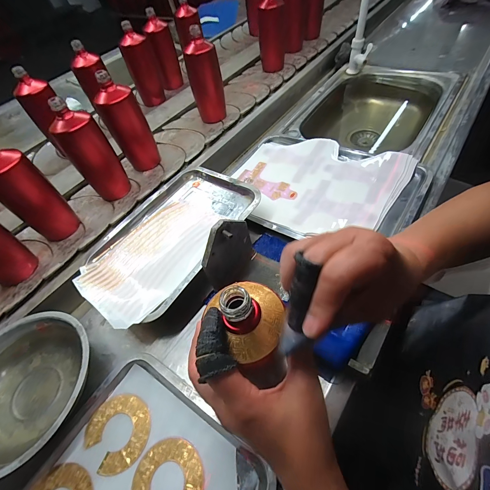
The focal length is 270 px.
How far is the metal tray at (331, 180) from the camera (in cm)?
57.1
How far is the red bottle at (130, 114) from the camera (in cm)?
61.2
